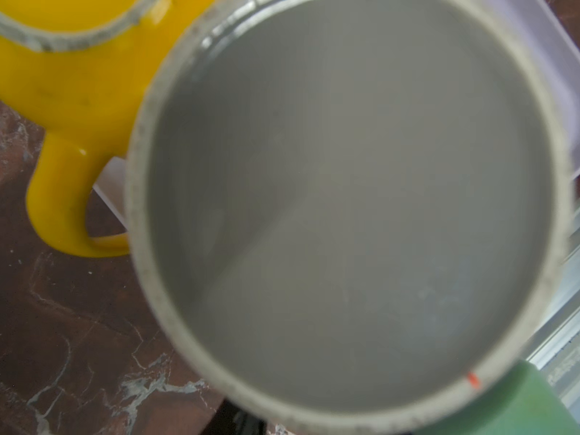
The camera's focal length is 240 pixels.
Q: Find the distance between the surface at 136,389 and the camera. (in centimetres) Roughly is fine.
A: 16 cm
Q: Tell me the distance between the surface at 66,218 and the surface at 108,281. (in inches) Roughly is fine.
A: 4 in
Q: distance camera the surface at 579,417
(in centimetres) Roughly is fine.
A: 15 cm
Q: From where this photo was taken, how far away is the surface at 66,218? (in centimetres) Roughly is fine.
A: 8 cm
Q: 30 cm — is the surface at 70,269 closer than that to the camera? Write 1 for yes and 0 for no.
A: 1
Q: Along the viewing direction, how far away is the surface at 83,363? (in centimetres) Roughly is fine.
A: 16 cm
